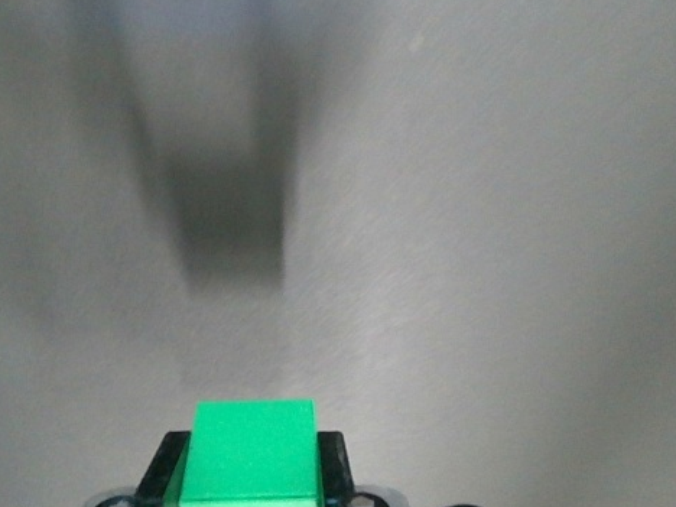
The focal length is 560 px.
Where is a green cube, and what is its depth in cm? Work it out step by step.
Location: (254, 449)
Opposite edges: (180, 493), (320, 489)
Apparent size = sqrt((320 - 180)^2 + (493 - 489)^2) = 140 px
Physical size ≈ 3.3 cm
Depth = focal length * physical size / apparent size = 560 * 3.3 / 140 = 13.2 cm
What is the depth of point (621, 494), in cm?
27.6
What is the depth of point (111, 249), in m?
0.203
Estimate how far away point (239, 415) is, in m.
0.156
